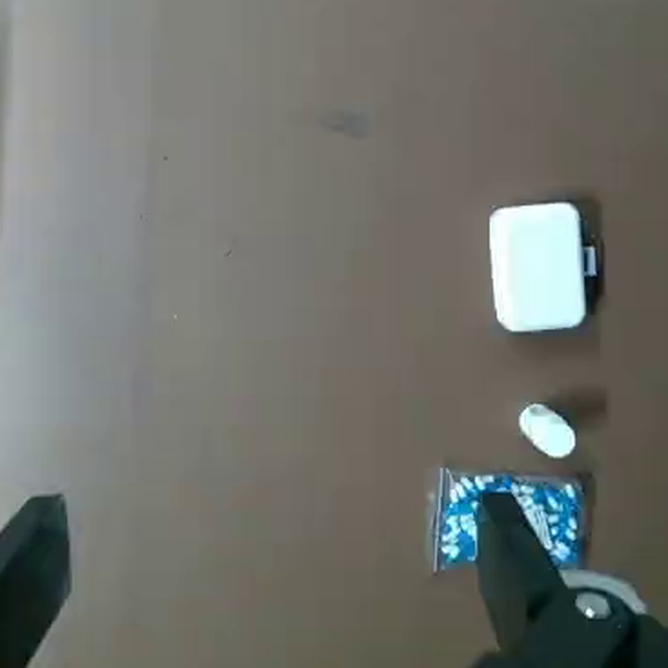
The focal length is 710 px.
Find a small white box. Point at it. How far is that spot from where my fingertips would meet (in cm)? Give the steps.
Where the fingertips would meet: pixel (278, 499), depth ≈ 15.6 cm
Small white box: pixel (536, 241), depth ≈ 60.5 cm
Forward = object depth - fingertip depth = 60.5 - 15.6 = 44.9 cm
Right of the fingertips ≈ 19.6 cm
Down from the fingertips ≈ -6.4 cm
Straight-line distance = √(forward² + right² + down²) = √(44.9² + 19.6² + (-6.4)²) = 49.4 cm
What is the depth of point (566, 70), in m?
0.631
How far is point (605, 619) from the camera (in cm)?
9.3
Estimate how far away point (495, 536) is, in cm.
12.8
